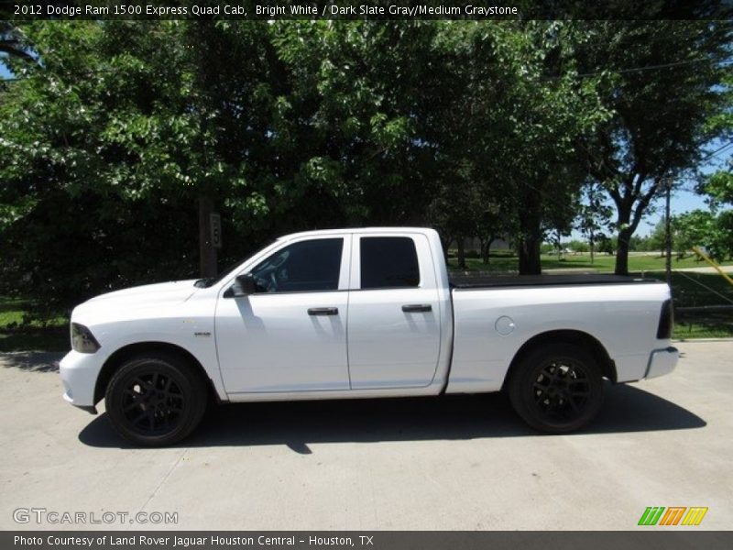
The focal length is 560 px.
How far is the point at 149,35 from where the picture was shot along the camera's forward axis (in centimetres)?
774

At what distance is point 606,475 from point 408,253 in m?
2.33

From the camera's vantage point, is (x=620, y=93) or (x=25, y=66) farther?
(x=620, y=93)

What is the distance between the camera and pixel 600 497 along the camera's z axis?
149 inches

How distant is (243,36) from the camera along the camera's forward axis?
7.34m

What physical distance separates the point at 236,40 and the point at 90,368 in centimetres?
475

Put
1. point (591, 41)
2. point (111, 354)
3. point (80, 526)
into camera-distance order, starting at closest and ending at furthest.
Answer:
point (80, 526) → point (111, 354) → point (591, 41)

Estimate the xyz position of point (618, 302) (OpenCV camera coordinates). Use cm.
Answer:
(219, 24, 485)

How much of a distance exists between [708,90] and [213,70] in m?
13.0

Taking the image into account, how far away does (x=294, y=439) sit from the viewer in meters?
4.91

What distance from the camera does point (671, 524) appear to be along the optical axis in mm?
3439

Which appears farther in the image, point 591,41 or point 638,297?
point 591,41

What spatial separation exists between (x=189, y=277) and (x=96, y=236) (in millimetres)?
1646

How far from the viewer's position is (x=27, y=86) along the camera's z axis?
24.9ft

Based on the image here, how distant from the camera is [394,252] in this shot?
4949 millimetres

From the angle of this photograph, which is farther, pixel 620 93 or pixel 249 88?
pixel 620 93

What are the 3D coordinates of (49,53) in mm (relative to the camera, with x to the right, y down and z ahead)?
(-4247, -2960, 7480)

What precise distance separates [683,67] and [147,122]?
12.3 m

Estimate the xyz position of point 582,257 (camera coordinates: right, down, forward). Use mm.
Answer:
(26865, -2224, 69625)

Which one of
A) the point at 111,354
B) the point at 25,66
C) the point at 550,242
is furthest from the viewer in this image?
the point at 550,242

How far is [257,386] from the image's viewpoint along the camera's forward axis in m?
4.71

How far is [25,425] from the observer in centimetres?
548

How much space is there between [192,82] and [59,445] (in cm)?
479
